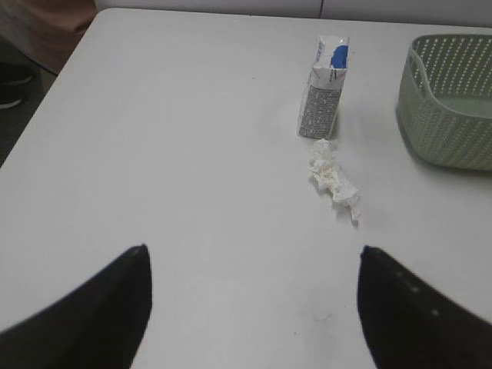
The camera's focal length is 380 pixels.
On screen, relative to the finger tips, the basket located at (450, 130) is higher.
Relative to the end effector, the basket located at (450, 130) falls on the right.
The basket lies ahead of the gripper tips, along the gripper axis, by 11.1 inches.
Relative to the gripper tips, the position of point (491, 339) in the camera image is lower.
